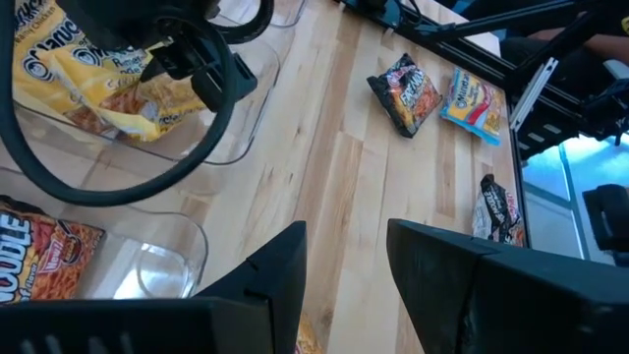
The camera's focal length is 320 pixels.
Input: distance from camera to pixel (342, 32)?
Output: 60.0 centimetres
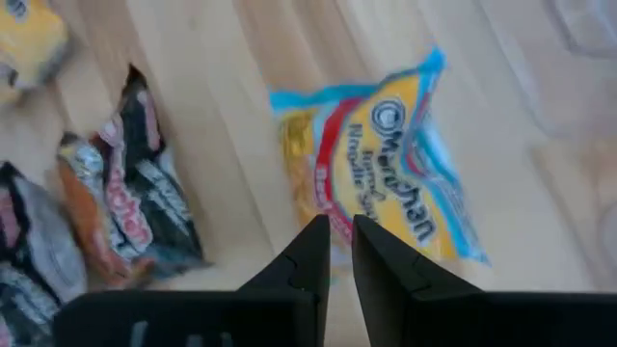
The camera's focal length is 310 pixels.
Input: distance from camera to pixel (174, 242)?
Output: 19.8 centimetres
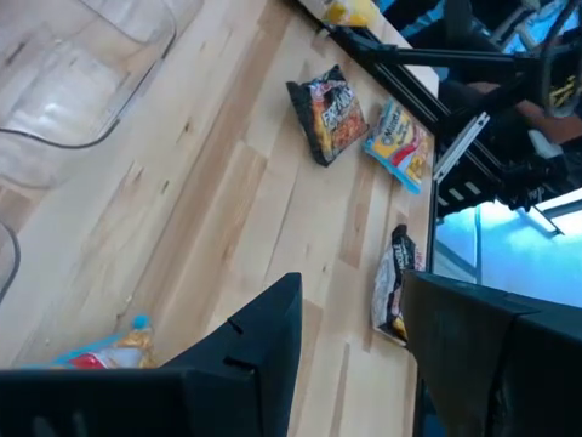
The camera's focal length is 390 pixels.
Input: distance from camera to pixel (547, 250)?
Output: 337.3 centimetres
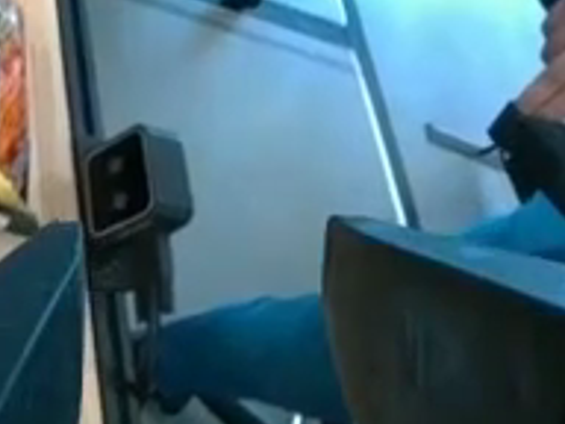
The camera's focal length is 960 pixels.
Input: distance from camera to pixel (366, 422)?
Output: 9.9 centimetres
